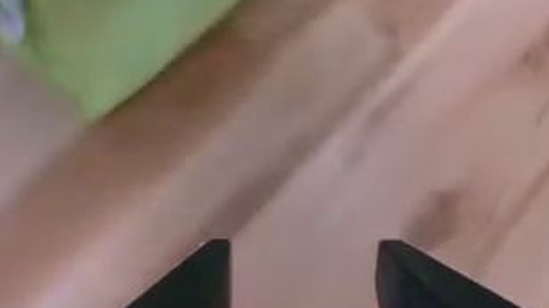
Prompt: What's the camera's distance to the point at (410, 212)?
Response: Around 273 mm

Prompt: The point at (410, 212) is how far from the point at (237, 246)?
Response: Around 83 mm

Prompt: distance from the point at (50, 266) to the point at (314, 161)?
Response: Around 127 mm

